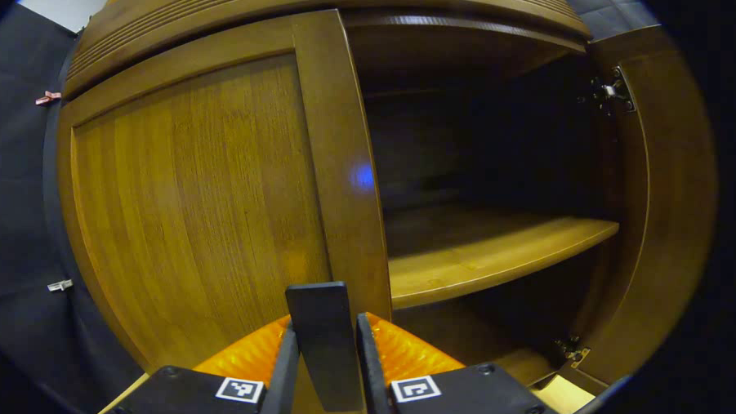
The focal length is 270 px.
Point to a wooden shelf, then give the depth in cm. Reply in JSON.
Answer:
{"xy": [483, 252], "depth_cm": 22.7}

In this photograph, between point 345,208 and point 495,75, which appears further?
point 495,75

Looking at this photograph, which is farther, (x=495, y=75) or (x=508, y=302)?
(x=508, y=302)

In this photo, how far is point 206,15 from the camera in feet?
0.364

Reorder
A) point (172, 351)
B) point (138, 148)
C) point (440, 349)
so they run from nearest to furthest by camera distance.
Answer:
point (138, 148) → point (172, 351) → point (440, 349)

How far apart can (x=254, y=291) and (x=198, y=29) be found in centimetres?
21.6

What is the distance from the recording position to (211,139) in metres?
0.133

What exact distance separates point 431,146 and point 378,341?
1.582 feet

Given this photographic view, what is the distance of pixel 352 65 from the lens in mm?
137

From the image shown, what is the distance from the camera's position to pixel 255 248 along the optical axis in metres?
0.149

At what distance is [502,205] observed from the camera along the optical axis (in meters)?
0.398

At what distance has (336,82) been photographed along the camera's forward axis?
137 millimetres

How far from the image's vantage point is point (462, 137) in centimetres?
52.8

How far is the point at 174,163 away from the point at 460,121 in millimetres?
541

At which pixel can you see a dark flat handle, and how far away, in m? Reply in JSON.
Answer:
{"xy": [321, 343], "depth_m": 0.120}

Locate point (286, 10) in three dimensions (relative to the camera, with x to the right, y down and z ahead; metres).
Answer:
(-0.049, -0.153, 0.124)

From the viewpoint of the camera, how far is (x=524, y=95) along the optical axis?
1.009 feet

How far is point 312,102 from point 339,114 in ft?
0.059

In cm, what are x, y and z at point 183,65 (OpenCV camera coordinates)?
(-12.0, -10.8, 11.8)

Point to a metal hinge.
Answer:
(610,93)
